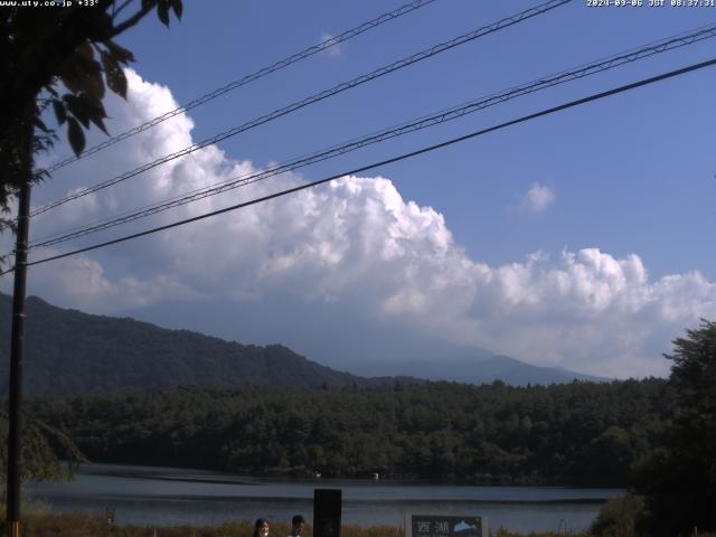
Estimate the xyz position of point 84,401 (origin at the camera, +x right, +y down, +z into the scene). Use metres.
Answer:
(-21.80, 10.56, 78.62)

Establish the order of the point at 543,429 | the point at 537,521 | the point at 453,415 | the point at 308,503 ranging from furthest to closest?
the point at 453,415 → the point at 543,429 → the point at 308,503 → the point at 537,521

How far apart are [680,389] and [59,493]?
1551 inches

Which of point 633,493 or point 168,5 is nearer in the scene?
point 168,5

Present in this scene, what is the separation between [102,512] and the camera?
127 ft

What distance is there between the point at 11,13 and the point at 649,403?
58.9 m

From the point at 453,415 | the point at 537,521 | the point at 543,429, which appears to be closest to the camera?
the point at 537,521

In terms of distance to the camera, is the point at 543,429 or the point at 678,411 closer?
the point at 678,411

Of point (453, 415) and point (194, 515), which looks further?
point (453, 415)

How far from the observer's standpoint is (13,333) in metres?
18.8

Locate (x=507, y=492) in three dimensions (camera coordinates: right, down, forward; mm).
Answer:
(8660, 13007, 57219)

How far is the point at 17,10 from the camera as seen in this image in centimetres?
392

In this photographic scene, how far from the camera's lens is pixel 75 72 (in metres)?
4.08

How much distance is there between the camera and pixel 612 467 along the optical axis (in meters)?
56.1

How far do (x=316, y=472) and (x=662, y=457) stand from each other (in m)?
47.1

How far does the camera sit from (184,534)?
26.7m

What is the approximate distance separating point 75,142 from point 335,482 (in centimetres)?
6797

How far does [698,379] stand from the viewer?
106ft

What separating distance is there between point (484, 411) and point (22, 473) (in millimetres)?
57549

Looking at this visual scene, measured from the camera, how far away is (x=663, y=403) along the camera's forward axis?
56938mm

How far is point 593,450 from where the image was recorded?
187 ft

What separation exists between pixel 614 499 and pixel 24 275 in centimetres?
2224

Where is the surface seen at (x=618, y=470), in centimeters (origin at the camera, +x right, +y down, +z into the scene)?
(1465, 1138, 5559)
